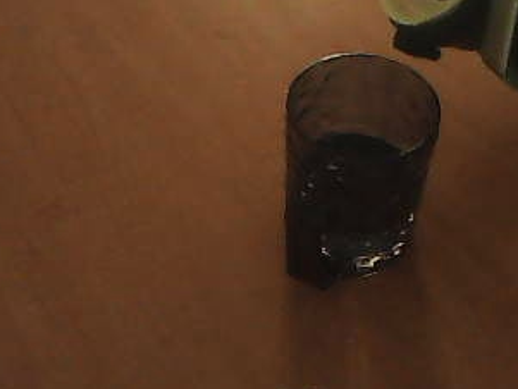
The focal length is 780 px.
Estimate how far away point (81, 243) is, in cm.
43.2
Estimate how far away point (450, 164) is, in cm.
50.1
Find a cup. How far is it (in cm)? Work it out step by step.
Position in the image: (360, 109)
Edge pixels: (363, 54), (363, 274)
Apparent size = 274 - 54 = 220 px
Real size ≈ 11.9 cm
Depth = focal length × real size / apparent size = 780 × 11.9 / 220 = 42.2 cm
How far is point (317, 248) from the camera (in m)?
0.411
